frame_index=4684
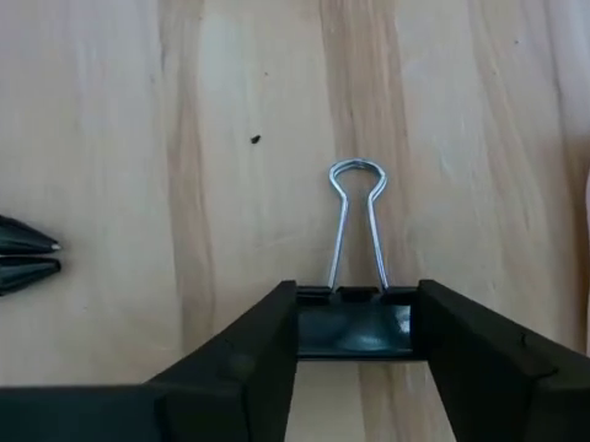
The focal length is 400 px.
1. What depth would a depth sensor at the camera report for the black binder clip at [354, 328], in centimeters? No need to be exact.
Estimated at 10 centimetres.
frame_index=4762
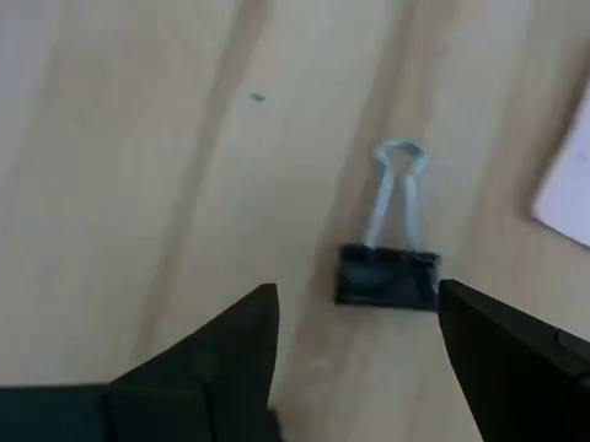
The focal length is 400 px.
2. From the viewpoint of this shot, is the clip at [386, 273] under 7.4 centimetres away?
no
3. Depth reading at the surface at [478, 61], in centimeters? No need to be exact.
Looks like 13 centimetres.
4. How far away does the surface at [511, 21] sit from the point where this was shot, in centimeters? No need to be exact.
Around 13 centimetres.
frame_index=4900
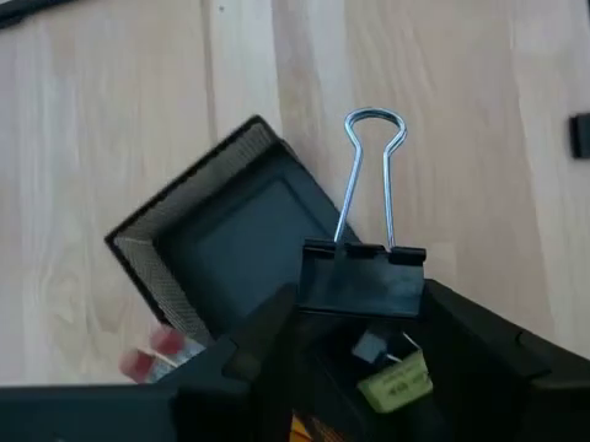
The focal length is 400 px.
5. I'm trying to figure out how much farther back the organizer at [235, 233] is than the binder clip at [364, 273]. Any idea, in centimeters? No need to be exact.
14 centimetres behind.
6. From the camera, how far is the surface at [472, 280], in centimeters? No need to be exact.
Its depth is about 21 centimetres.
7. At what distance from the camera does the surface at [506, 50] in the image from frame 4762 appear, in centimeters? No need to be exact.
Somewhere near 13 centimetres.
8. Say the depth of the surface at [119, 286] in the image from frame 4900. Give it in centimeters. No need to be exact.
Depth: 25 centimetres.
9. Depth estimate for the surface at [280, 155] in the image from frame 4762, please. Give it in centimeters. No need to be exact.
About 12 centimetres from the camera.
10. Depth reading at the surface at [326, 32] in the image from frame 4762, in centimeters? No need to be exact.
That's 12 centimetres.
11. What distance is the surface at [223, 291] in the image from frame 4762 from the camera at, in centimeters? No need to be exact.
I'd say 12 centimetres.
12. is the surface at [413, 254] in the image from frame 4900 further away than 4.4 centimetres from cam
yes
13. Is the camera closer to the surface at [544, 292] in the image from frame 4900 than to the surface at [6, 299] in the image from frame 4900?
yes
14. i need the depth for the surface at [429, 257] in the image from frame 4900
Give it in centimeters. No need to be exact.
About 22 centimetres.
